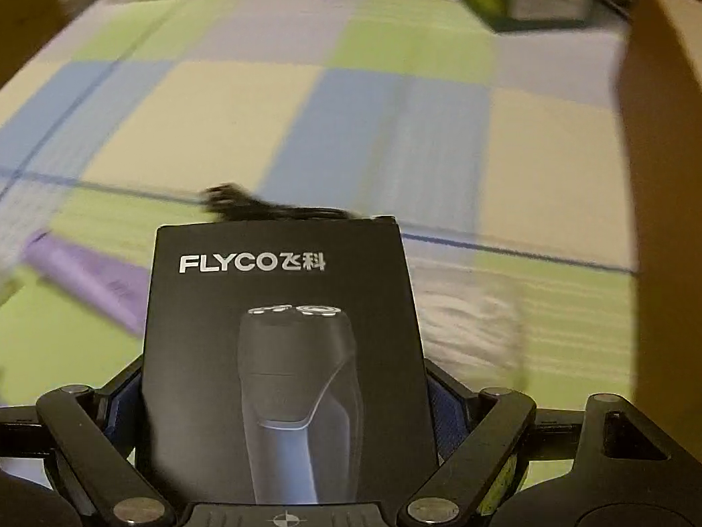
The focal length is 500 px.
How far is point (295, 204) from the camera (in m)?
0.315
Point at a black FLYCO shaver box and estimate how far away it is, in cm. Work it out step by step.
Position in the image: (285, 373)
Endpoints: (144, 362), (423, 362)
Span in pixels = 423 − 144 = 279 px
Real span ≈ 6.7 cm
Distance = focal length × real span ÷ span in pixels = 500 × 6.7 ÷ 279 = 12.0 cm
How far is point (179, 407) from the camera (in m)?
0.109
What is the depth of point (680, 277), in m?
0.186
